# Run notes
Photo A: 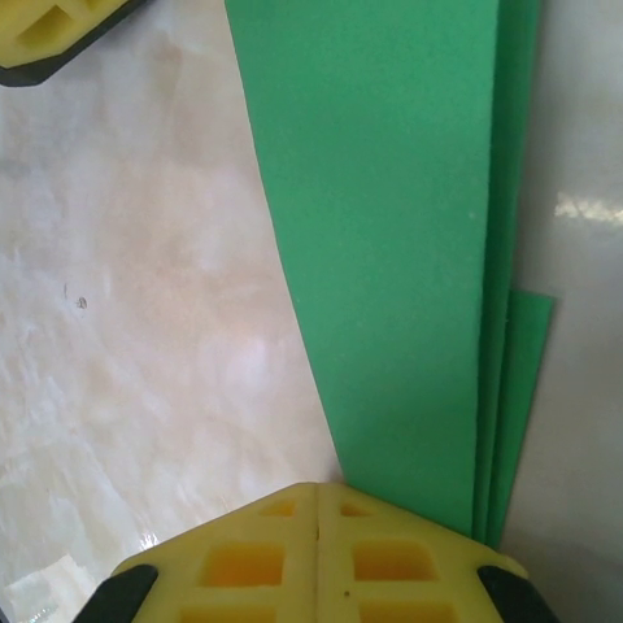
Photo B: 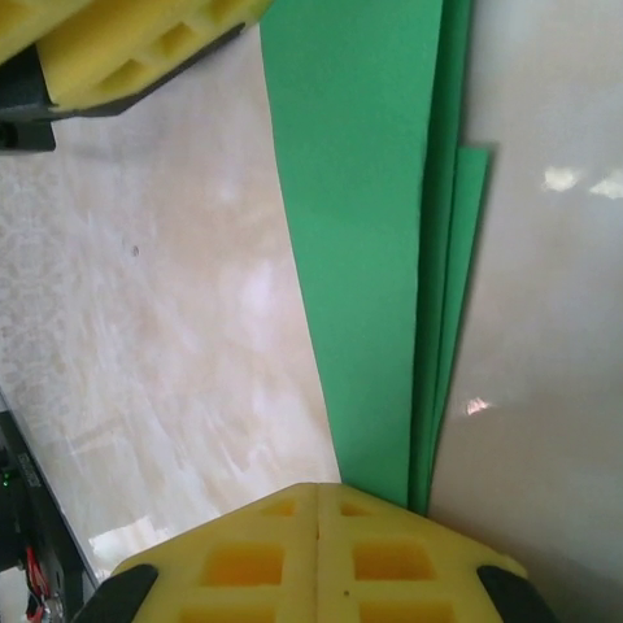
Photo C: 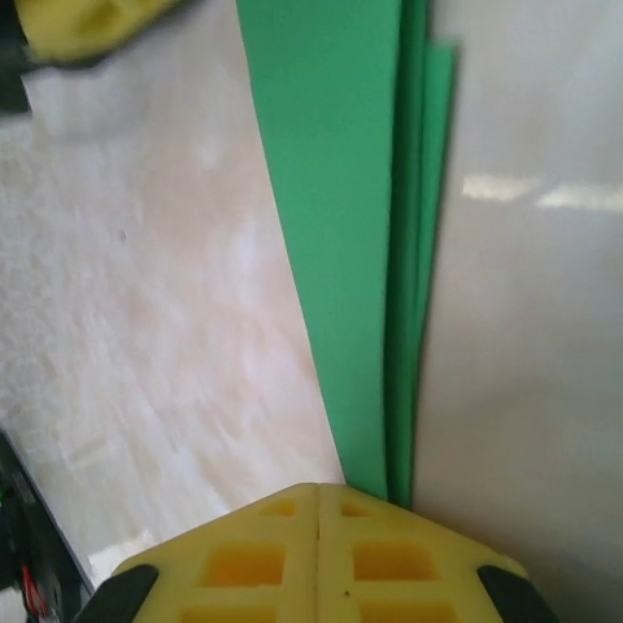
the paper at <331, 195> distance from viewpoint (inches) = 3.2
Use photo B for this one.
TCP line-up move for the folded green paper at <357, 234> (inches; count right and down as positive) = +0.2, -1.9
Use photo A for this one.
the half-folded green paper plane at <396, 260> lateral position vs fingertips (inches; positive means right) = +0.4
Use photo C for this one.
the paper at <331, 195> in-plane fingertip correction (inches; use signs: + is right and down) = +0.1, -2.1
